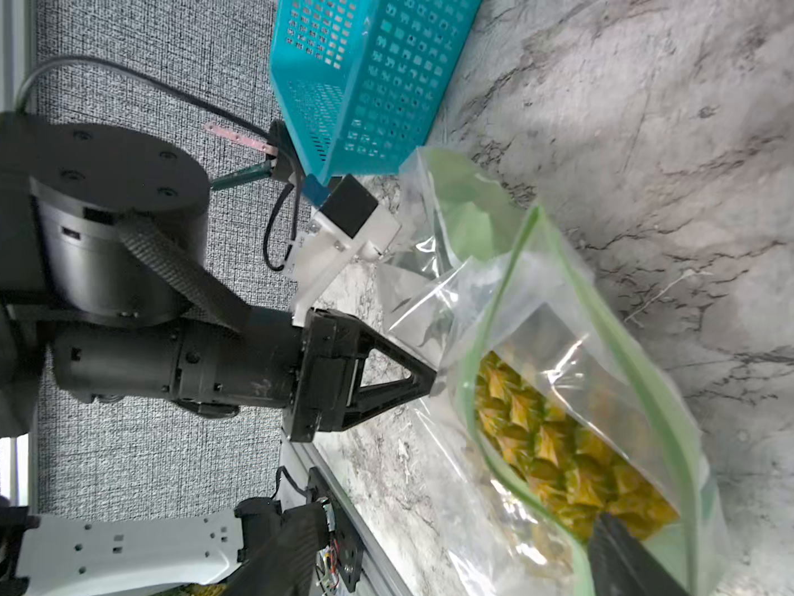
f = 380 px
Input: How far forward until the jaws are level with the teal basket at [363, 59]?
Output: Ignoring sideways offset, the teal basket is ahead of the fingertips along the tool axis by 300mm.
Input: The teal basket: lateral and vertical shift needed to align the TCP?
Output: Depth aside, aligning with the teal basket needs a move of 76mm left and 132mm up.
